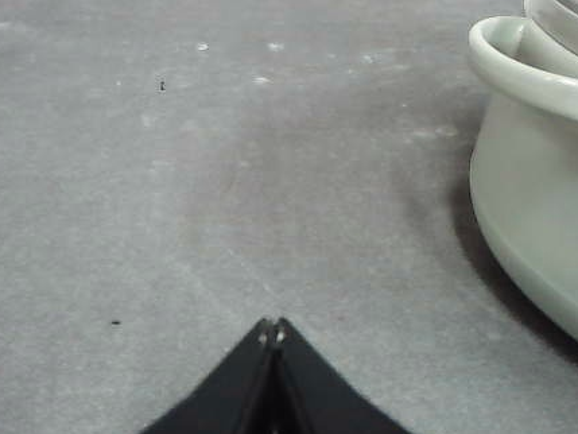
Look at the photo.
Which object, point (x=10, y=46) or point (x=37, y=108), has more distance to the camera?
Point (x=10, y=46)
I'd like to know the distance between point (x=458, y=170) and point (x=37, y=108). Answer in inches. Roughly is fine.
About 11 inches
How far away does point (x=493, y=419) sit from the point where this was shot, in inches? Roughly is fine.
About 9 inches
